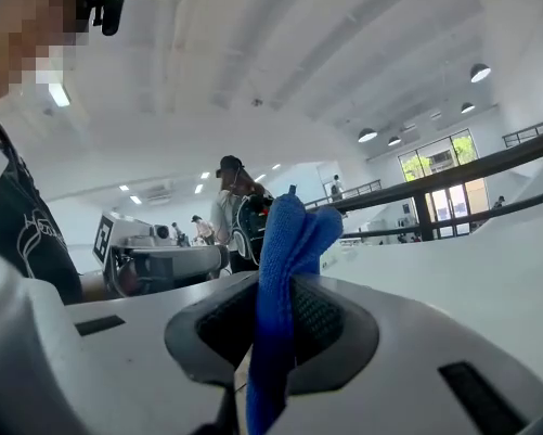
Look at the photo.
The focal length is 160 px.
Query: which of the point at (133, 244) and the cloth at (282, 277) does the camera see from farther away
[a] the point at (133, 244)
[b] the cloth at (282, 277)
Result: a
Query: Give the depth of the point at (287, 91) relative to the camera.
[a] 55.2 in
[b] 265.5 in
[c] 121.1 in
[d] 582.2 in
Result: c
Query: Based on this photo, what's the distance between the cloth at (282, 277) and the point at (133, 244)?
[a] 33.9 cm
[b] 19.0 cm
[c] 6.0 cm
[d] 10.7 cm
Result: b
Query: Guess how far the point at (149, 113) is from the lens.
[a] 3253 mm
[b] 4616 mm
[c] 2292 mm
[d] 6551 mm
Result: c
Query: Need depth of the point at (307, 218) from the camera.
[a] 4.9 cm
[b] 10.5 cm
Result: b
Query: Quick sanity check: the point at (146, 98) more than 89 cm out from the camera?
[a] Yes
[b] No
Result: a
